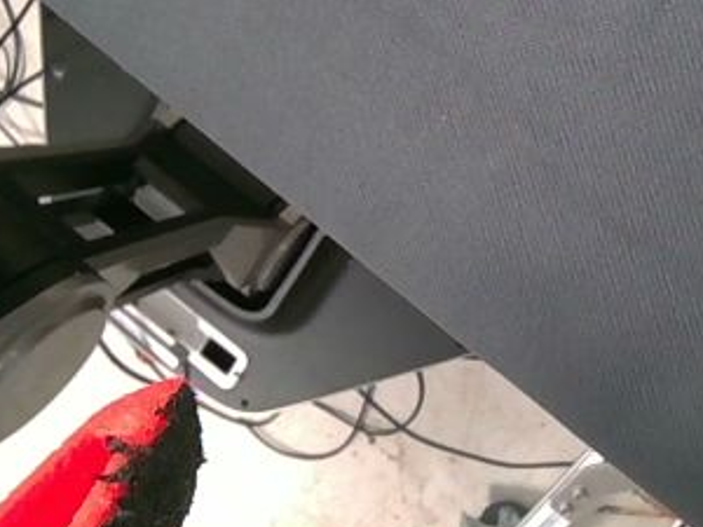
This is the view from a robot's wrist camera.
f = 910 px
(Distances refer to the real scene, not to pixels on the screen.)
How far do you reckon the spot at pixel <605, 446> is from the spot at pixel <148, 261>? 524 mm.
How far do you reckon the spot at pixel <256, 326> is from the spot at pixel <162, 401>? 910 mm.
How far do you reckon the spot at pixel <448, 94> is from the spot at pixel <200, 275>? 664 mm.
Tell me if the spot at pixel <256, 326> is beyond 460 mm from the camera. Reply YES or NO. YES.
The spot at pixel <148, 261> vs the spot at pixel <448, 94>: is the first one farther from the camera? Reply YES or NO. YES.
